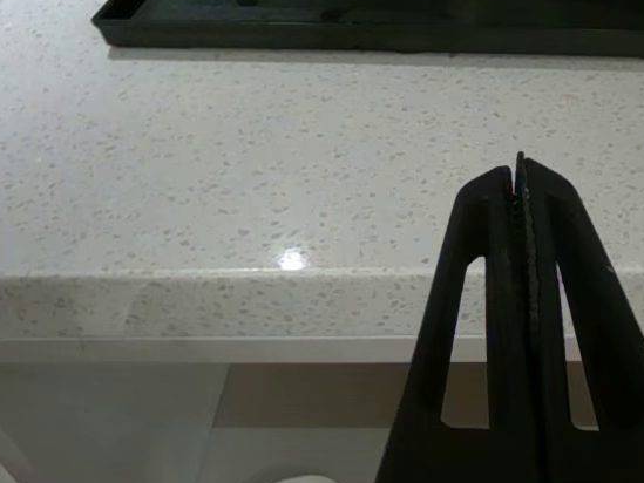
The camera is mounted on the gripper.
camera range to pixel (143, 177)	36 cm.
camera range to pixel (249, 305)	31 cm.
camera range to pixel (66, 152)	38 cm.
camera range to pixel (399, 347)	31 cm.
